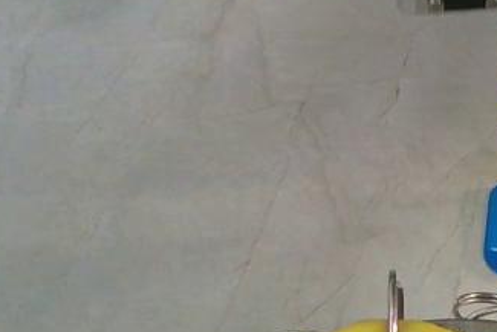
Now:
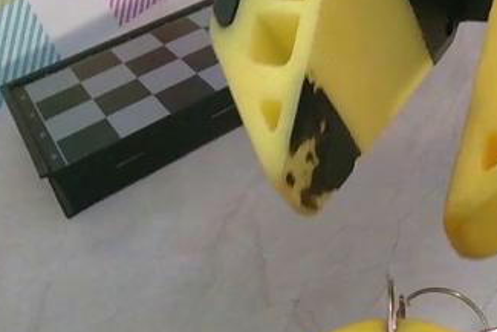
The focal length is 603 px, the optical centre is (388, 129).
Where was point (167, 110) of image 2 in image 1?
out of view
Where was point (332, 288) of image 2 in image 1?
[339, 94]
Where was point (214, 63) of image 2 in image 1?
out of view
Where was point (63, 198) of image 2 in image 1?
out of view
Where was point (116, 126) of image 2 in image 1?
out of view
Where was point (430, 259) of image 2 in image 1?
[442, 77]
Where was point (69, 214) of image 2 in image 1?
out of view
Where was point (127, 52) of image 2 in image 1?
out of view
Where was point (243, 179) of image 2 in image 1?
out of view
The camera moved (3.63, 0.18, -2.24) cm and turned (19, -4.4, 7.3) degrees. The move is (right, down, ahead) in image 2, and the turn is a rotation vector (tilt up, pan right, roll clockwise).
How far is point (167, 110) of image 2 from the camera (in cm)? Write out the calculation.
In image 1: out of view, so can't triangulate
Depth: about 46.6 cm
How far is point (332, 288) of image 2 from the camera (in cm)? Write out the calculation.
In image 1: (339, 94)
Lens distortion: small
Corrected for the turn = (339, 94) rotated by (-19, 4.4, -7.3) degrees = (394, 301)
Shift in x = 394 - 332 = 62 px
Pixels from centre = 394 - 388 = 6 px
Depth = (focal length * move right - pixels from centre * move ahead) / shift = (603 * 3.63 - 6 * (-2.24)) / 62 = (2188.89 - (-13.44)) / 62 = 2202.33 / 62 = 35.5 cm
